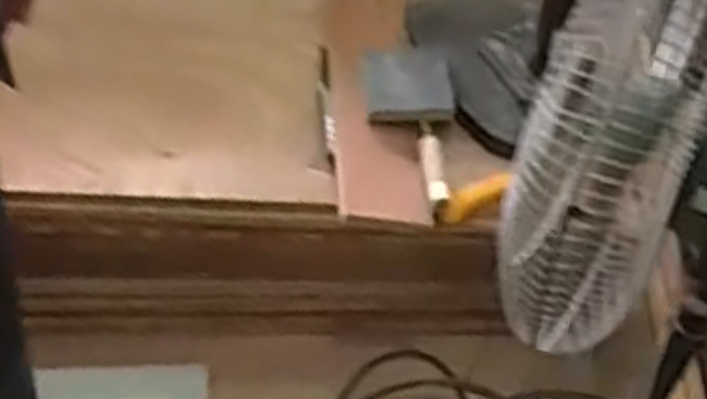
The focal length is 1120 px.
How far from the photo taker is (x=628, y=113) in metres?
0.85

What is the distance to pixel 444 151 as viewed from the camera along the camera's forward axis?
1401 millimetres

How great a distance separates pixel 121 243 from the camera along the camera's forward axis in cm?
146.1

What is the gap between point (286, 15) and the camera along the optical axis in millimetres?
1672

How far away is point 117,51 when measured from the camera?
157.5cm

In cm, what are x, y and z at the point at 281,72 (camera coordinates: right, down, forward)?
(-10.2, -18.0, 160.3)

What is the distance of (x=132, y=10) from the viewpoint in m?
1.63

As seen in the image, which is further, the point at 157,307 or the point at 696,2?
the point at 157,307

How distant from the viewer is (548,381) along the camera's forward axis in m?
1.50

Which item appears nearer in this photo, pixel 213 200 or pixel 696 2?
pixel 696 2

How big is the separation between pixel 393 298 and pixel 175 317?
310 millimetres

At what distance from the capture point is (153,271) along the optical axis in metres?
1.52

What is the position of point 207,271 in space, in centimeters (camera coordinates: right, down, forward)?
(-20.1, 10.0, 155.5)

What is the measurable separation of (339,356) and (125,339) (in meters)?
0.31

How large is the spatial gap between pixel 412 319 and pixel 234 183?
376mm

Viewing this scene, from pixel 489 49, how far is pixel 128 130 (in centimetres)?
48.3

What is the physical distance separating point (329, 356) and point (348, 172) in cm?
41.1

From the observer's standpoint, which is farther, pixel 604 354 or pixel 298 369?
pixel 298 369

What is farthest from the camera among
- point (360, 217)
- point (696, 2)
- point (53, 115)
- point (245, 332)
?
point (245, 332)

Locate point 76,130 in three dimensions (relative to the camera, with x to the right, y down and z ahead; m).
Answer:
(-0.354, -0.087, 1.454)

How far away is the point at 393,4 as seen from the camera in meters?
1.60

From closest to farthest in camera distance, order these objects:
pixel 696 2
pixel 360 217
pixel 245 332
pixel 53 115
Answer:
pixel 696 2
pixel 360 217
pixel 53 115
pixel 245 332

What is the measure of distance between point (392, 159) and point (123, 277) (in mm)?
410
